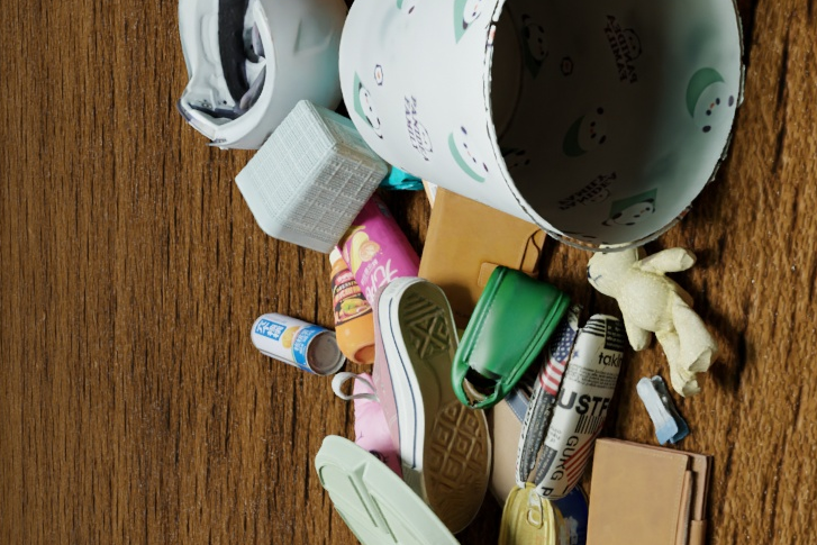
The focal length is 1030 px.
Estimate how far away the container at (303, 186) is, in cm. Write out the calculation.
Endpoints: (353, 123), (263, 231)
Actual span ≈ 13.7 cm
Span in the image = √((353 − 263)² + (231 − 123)²) = 141 px
Distance from the camera = focal length × actual span ÷ span in the image = 1030 × 13.7 ÷ 141 = 100.1 cm
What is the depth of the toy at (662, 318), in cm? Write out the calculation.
Endpoints: (681, 248), (682, 396)
Actual span ≈ 11.5 cm
Span in the image = √((682 − 681)² + (396 − 248)²) = 148 px
Distance from the camera = focal length × actual span ÷ span in the image = 1030 × 11.5 ÷ 148 = 80.0 cm
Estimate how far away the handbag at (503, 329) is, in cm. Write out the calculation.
Endpoints: (532, 277), (470, 407)
Actual span ≈ 12.2 cm
Span in the image = √((532 − 470)² + (407 − 277)²) = 144 px
Distance from the camera = focal length × actual span ÷ span in the image = 1030 × 12.2 ÷ 144 = 87.3 cm
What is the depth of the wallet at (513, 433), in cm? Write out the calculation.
Endpoints: (525, 380), (503, 503)
Actual span ≈ 11.6 cm
Span in the image = √((525 − 503)² + (503 − 380)²) = 125 px
Distance from the camera = focal length × actual span ÷ span in the image = 1030 × 11.6 ÷ 125 = 95.6 cm
